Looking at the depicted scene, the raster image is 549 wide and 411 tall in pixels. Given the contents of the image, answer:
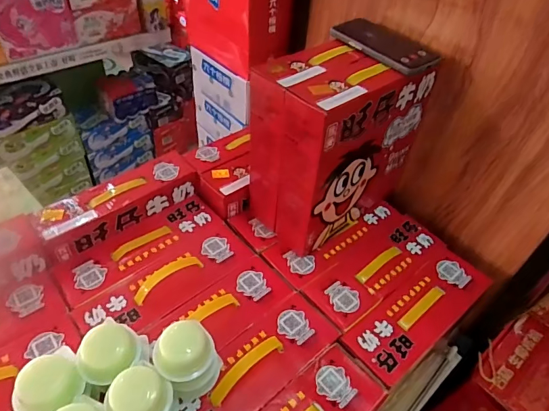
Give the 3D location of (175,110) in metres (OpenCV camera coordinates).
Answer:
(-0.514, -0.493, 2.078)

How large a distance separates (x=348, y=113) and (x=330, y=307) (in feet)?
0.93

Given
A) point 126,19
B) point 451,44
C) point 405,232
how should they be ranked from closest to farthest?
point 451,44 < point 405,232 < point 126,19

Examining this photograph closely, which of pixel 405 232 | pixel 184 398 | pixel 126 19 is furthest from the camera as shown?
pixel 126 19

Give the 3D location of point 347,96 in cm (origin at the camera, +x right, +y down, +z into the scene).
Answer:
(9.2, -13.6, 50.0)

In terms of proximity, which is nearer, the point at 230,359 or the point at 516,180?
the point at 230,359

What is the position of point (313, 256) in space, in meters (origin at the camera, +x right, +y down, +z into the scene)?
(0.064, 0.084, 0.663)

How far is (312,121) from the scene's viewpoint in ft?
1.62

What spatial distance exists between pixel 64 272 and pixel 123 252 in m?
0.09

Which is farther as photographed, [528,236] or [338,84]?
[528,236]

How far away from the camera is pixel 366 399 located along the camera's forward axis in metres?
0.51

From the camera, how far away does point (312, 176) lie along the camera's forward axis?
1.784ft

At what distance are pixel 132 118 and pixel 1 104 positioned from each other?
0.55 metres

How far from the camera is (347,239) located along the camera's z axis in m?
0.69

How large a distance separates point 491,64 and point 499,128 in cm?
9.2

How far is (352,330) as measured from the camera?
0.57m

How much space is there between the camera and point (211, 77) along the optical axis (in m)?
0.90

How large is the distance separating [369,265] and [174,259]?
0.32 m

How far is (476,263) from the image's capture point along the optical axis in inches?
28.44

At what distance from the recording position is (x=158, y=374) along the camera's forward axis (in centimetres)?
43.7

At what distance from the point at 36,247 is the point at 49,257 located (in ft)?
0.07

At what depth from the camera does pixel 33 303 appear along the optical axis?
1.884 feet
